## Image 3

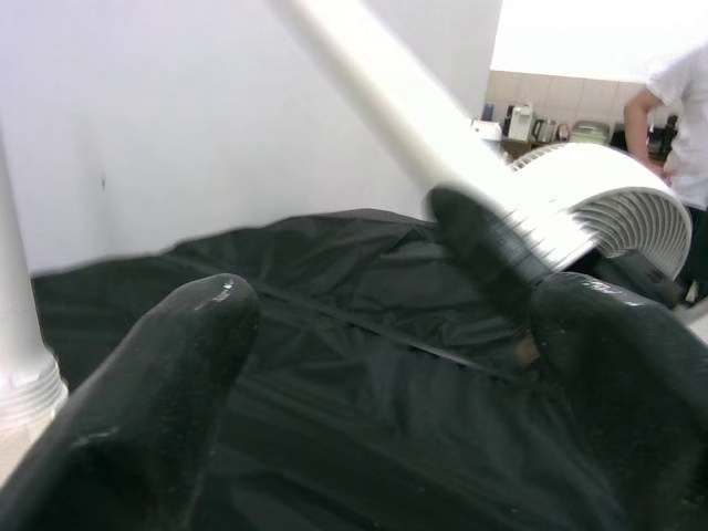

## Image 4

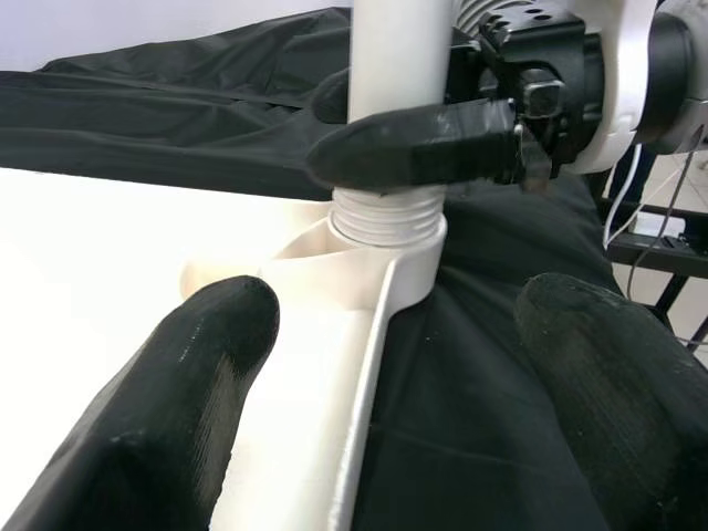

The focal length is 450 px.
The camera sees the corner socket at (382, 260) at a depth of 197mm.
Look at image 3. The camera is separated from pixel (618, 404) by 72mm.
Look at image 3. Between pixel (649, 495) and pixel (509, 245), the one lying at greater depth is pixel (509, 245).
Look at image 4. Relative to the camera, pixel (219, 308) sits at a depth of 79mm.
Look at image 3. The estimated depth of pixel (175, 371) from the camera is 65mm.
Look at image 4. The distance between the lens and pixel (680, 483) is 57mm.
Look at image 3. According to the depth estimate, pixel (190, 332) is 72mm from the camera.
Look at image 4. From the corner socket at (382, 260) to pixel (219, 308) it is 124mm.
